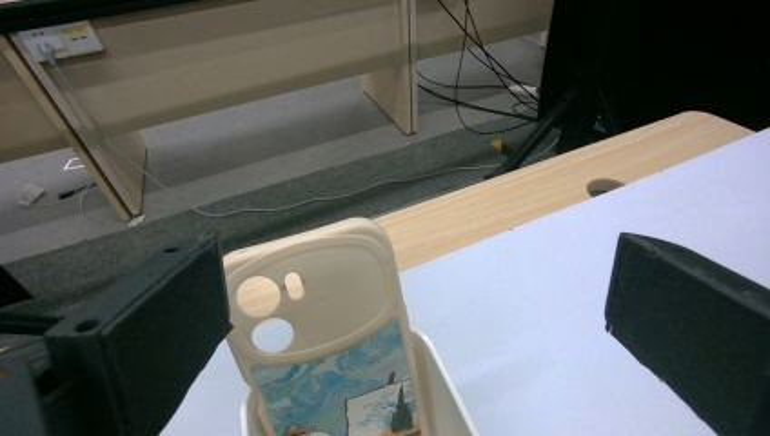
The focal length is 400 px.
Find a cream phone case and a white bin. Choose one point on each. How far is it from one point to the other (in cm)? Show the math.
Cream phone case: pixel (318, 318), depth ≈ 18.0 cm
White bin: pixel (445, 393), depth ≈ 19.4 cm
Offset across the image ≈ 7.3 cm
Depth offset = 19.4 - 18.0 = 1.4 cm
Distance = sqrt(offset across the image^2 + depth offset^2) = sqrt(7.3^2 + 1.4^2) = 7.4 cm
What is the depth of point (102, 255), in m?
1.396
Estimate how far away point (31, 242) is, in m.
1.467
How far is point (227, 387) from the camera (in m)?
0.294
